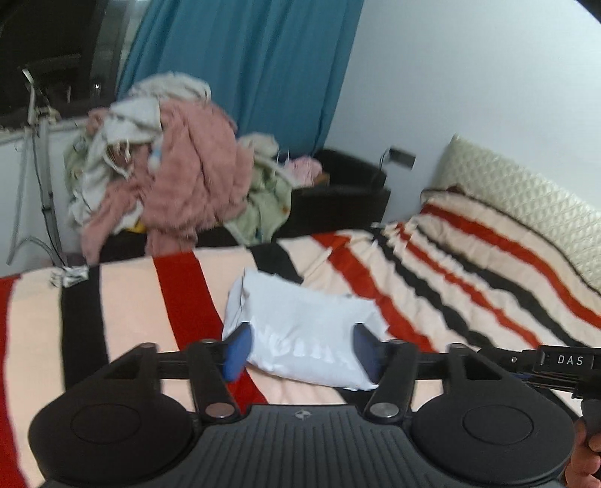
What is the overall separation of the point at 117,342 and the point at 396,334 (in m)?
0.530

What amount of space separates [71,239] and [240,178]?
950 millimetres

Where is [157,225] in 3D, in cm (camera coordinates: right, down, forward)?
(-53.7, -12.9, 91.4)

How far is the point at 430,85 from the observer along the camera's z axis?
127.2 centimetres

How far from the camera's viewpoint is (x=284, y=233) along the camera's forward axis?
1256 mm

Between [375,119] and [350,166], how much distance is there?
14.75 inches

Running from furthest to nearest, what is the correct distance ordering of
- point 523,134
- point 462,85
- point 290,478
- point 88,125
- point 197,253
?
point 462,85
point 523,134
point 88,125
point 197,253
point 290,478

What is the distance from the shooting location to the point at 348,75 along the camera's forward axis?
169.4cm

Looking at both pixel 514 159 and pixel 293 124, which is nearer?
pixel 514 159

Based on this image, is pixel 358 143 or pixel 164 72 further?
pixel 358 143

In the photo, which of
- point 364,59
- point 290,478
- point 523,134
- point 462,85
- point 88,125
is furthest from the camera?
point 364,59

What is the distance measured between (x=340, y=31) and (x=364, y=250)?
1.760 metres

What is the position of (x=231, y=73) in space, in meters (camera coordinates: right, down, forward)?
(-0.422, -1.081, 1.306)

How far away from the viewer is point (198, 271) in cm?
54.6

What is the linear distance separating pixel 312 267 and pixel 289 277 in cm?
8.0

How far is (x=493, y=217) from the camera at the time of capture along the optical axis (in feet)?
3.280

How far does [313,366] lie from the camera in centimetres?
40.4

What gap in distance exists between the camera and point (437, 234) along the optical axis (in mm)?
1081

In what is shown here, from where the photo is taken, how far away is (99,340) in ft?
1.109

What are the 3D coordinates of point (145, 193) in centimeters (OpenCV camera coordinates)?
(-60.5, -25.9, 91.6)

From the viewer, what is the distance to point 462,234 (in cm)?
102.7

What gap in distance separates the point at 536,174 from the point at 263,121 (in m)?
1.590

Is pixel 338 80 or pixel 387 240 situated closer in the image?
pixel 387 240
